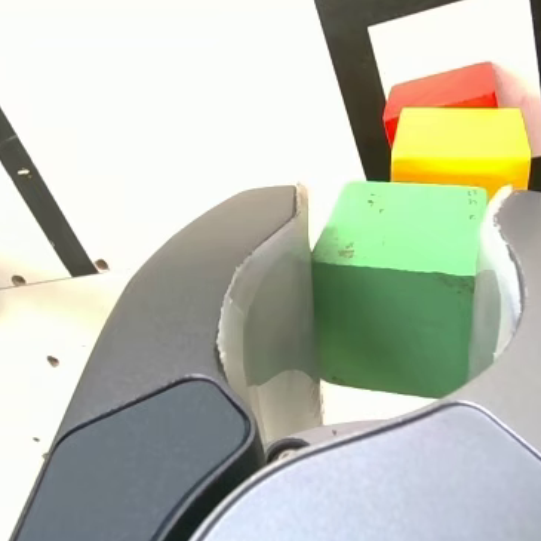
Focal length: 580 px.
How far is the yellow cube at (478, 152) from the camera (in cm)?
16.9
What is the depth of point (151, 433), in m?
0.068
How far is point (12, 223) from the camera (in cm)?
33.1
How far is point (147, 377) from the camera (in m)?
0.075
